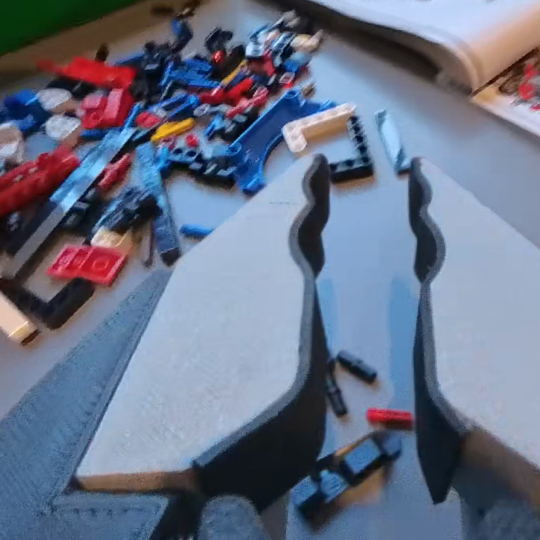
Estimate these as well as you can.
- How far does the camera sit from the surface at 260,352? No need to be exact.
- about 8 centimeters
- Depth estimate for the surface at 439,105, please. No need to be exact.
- about 27 centimeters
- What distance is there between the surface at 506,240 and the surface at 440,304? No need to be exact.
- about 2 centimeters
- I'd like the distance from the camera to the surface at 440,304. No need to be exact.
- about 9 centimeters
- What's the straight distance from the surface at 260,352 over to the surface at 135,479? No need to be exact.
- about 2 centimeters
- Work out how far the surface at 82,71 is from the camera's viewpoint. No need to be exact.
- about 36 centimeters
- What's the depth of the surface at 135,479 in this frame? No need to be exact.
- about 7 centimeters
